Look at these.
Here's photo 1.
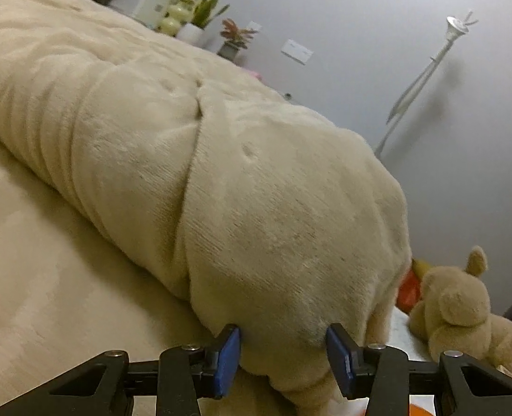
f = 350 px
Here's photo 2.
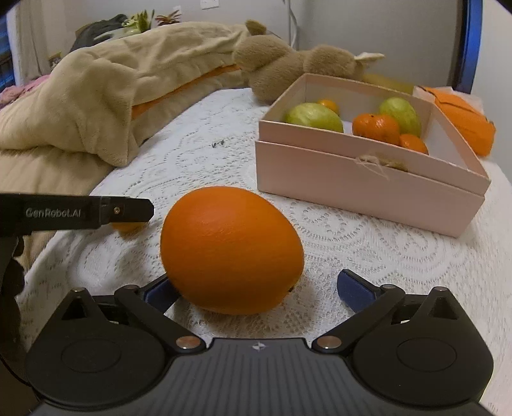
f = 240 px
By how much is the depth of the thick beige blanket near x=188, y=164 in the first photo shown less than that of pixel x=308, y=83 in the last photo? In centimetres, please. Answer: 12.3 centimetres
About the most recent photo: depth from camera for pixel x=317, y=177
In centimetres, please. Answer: 18.4 centimetres
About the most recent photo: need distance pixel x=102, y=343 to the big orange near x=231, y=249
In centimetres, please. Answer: 5.8 centimetres
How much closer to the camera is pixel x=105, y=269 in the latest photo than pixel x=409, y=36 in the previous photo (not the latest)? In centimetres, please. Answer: 145.2 centimetres
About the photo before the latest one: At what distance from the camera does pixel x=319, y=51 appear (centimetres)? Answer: 180.0 centimetres
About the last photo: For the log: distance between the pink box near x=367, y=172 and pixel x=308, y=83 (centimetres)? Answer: 20.8 centimetres
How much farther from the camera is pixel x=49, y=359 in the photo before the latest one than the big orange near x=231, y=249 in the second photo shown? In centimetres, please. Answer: 3.2 centimetres
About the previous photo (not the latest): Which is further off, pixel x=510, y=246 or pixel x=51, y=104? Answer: pixel x=510, y=246
